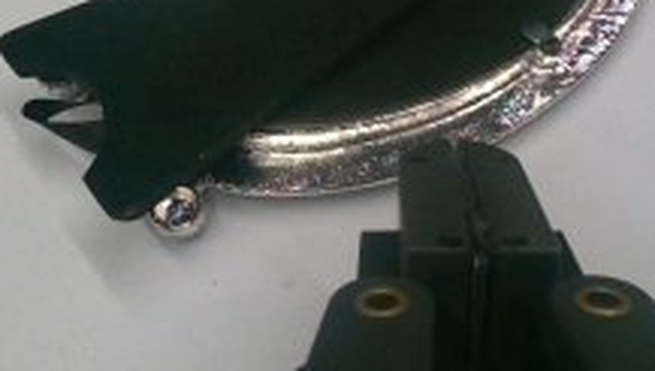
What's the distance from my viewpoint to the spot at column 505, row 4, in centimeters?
16.7 cm, roughly.
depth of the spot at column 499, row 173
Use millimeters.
Approximately 91 mm.
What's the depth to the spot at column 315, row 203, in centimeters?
The spot at column 315, row 203 sits about 15.6 cm away.
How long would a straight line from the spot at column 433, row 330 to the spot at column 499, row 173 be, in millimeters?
I'd say 33 mm.
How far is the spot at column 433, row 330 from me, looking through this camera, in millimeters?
It's 66 mm away.
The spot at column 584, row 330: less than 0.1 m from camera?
yes
